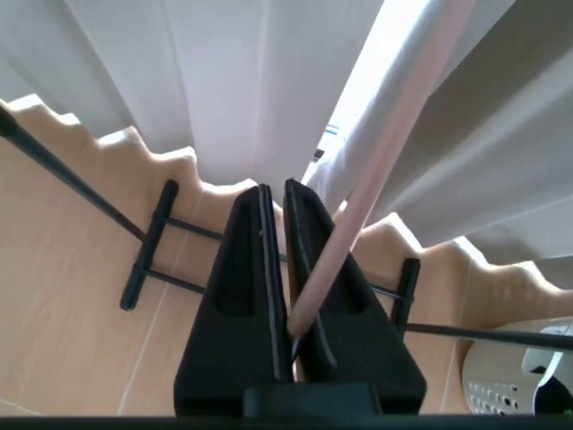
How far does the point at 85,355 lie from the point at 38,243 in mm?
374

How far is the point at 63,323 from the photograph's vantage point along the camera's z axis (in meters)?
1.078

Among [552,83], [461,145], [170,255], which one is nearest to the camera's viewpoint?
[552,83]

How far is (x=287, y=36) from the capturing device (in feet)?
1.846

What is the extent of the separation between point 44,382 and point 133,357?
25.6 cm

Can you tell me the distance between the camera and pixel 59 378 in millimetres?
1039

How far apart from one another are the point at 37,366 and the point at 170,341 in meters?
0.383

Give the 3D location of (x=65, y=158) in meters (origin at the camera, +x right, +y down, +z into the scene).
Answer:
(-0.727, -0.187, 1.215)

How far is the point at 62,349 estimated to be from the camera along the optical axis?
1060mm

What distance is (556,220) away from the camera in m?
0.910

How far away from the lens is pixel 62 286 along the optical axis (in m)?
1.105

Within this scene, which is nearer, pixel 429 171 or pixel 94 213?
pixel 429 171

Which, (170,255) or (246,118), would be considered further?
(170,255)

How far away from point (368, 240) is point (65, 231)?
0.944 meters

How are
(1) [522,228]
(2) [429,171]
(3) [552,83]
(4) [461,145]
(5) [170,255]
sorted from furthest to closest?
(5) [170,255] > (1) [522,228] > (2) [429,171] > (4) [461,145] > (3) [552,83]

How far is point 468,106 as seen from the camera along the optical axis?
1.906 ft

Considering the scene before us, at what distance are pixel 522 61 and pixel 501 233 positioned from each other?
2.328 feet

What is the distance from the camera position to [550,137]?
25.04 inches

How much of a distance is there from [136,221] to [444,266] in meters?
0.965

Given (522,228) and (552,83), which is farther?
(522,228)

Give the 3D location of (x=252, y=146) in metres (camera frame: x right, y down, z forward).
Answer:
(-0.088, -0.175, 0.992)

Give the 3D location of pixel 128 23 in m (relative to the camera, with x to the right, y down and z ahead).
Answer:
(-0.261, -0.317, 0.619)

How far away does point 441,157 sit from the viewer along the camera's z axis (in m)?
0.707
